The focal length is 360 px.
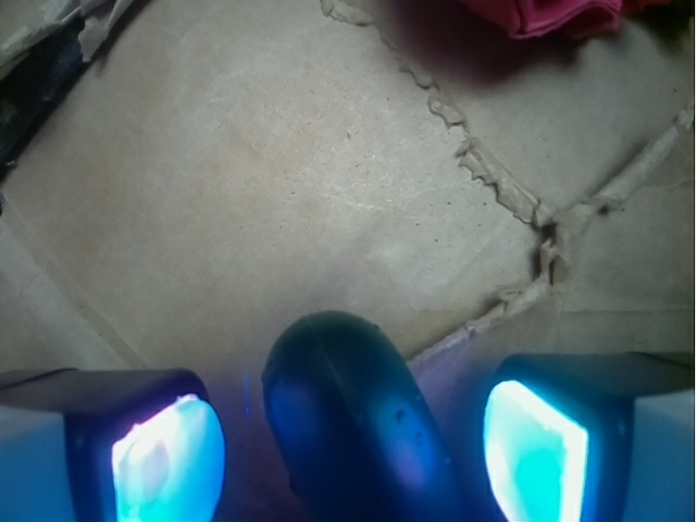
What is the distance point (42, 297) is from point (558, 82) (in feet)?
0.427

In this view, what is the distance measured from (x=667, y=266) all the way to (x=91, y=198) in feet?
0.434

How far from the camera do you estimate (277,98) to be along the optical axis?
0.256ft

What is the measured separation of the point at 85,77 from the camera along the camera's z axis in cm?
8.0

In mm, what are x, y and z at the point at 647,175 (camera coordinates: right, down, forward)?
(69, -20, 72)

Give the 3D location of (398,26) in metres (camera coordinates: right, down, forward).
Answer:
(0.015, -0.053, 0.077)

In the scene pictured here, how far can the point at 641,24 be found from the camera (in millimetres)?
75

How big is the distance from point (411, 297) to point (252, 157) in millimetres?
47

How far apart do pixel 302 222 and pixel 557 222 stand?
2.16 inches

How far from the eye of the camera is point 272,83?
0.256 feet

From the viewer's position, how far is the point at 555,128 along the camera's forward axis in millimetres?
76

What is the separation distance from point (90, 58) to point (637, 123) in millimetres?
128

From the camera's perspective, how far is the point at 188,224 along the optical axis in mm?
80

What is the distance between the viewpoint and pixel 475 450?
77 millimetres

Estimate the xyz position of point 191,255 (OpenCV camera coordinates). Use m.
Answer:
(-0.031, -0.003, 0.080)

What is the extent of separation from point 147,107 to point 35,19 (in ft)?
0.128

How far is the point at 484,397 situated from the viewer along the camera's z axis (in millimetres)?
76

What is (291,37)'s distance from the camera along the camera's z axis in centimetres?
7.8
